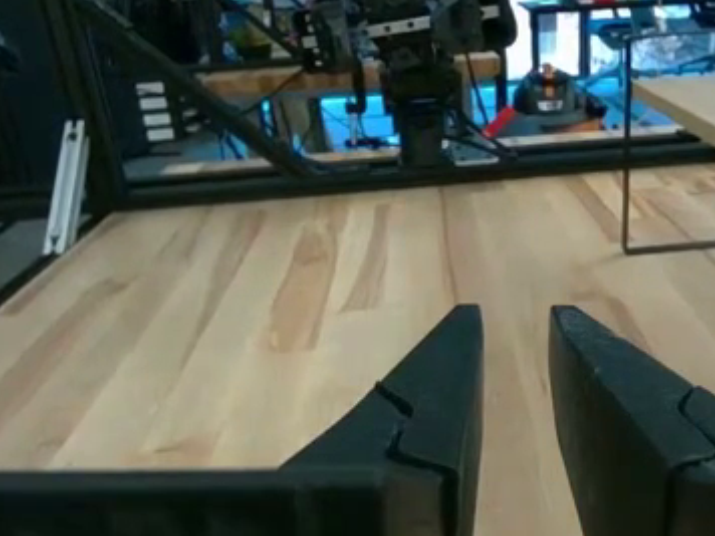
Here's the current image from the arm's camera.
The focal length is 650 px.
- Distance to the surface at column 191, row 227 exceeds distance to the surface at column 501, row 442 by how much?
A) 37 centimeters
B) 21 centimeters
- A) 37 centimeters
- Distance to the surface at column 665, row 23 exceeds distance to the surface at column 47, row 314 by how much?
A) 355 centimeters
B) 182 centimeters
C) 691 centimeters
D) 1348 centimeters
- A) 355 centimeters
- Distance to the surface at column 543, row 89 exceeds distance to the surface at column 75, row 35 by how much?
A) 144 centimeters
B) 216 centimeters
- B) 216 centimeters
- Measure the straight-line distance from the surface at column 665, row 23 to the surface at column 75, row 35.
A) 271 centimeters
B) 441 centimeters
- B) 441 centimeters
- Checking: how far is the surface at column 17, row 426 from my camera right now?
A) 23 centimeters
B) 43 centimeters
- B) 43 centimeters
